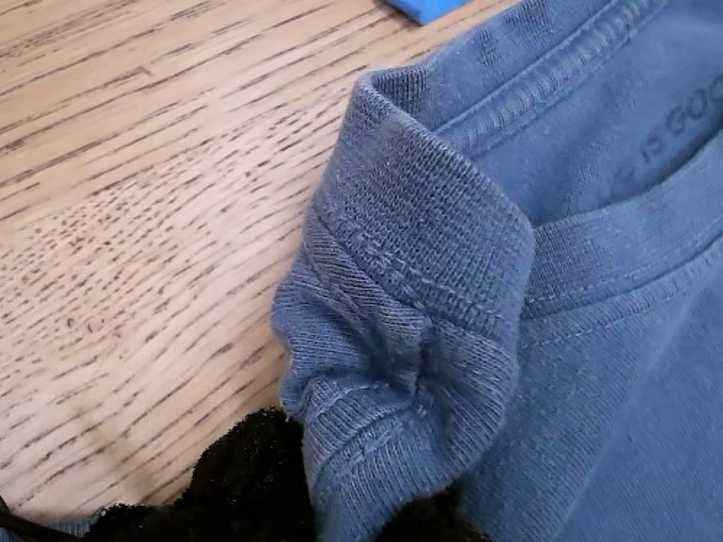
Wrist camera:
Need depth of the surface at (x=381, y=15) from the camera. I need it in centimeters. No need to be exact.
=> 10 centimeters
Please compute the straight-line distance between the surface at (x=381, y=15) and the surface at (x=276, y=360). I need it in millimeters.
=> 72 millimeters
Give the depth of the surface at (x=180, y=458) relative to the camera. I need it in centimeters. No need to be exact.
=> 8 centimeters
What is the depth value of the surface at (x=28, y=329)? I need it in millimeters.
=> 77 millimeters
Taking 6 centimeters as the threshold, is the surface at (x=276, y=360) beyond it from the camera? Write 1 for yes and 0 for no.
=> 1
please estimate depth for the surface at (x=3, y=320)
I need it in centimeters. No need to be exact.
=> 8 centimeters
